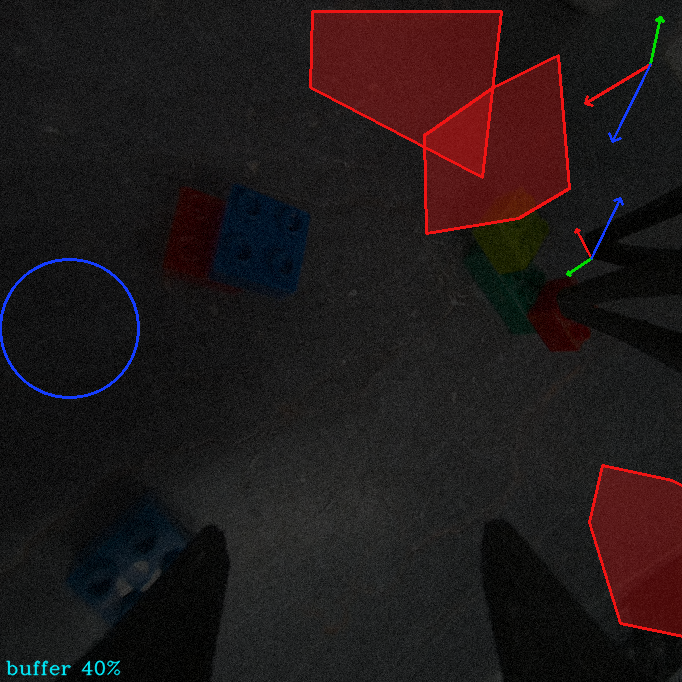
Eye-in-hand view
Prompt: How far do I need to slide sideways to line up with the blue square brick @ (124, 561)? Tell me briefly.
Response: My estimate is 7.8 cm left.

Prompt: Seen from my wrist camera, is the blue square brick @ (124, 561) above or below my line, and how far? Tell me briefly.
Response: Approximately 3.7 cm down.

